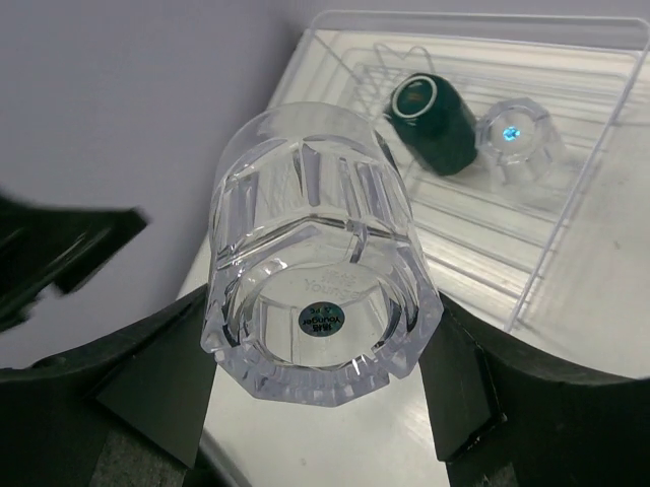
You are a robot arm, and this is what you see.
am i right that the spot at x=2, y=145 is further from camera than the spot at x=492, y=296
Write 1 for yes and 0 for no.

1

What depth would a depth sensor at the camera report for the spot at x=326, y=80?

Approximately 684 mm

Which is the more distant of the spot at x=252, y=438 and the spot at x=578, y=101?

The spot at x=252, y=438

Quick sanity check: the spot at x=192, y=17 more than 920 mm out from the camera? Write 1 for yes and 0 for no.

0

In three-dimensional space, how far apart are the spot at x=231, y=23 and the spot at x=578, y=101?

Approximately 556 mm

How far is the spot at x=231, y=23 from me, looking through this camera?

Approximately 684 mm

